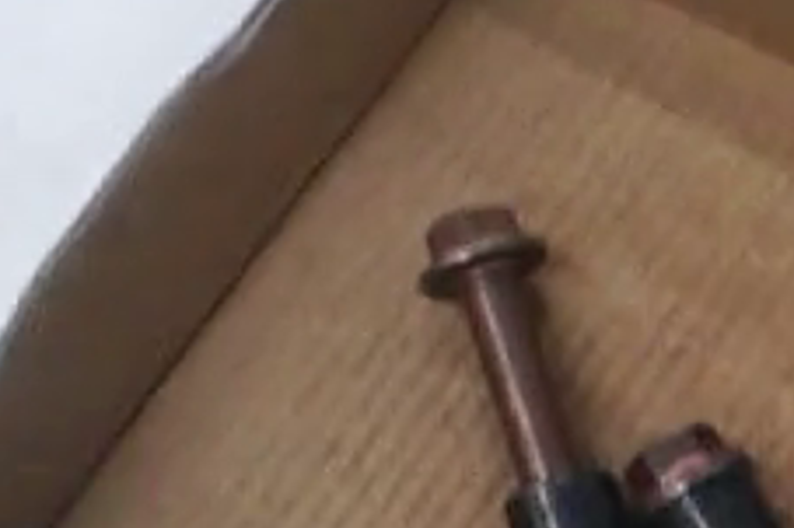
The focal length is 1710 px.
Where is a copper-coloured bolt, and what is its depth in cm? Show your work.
Position in the image: (480, 253)
Edges: (473, 208), (517, 484)
Size in pixels = √((517 − 473)² + (484 − 208)²) = 279 px
True size ≈ 4.7 cm
Distance = focal length × true size / size in pixels = 1710 × 4.7 / 279 = 28.8 cm
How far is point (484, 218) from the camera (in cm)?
28.6
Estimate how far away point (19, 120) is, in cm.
30.8
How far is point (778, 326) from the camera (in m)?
0.292
